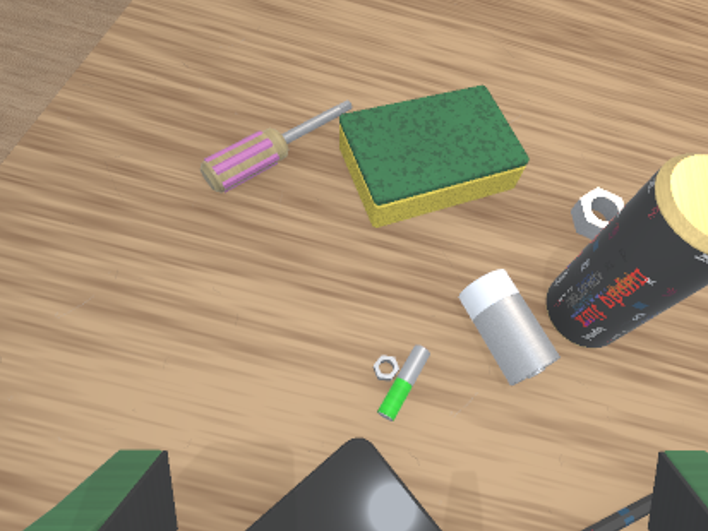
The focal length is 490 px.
Operator question: is the screwdriver at (259, 151) on the right of the gripper?
a) No b) Yes
a
Determine if the end effector, advanced 6 cm along its pointing direction, would still be short of the pencil at (636, 511).
a) No b) Yes
b
sideways and vertical correction to aim the gripper at the pencil at (636, 511)?
a) right 11.8 cm, up 12.1 cm b) left 11.8 cm, up 12.1 cm c) left 11.8 cm, down 12.1 cm d) right 11.8 cm, down 12.1 cm
d
In the robot's wrist image, does the tool tip move up or down to aim at the nut at (599, 204)?
a) up b) down
a
Robot, how far forward along the approach axis is the battery at (403, 382) from your fingertips?
a) 10.3 cm b) 6.8 cm c) 4.5 cm d) 15.6 cm
d
Camera view: the can at (662, 249) left or right of the gripper?
a) left b) right
b
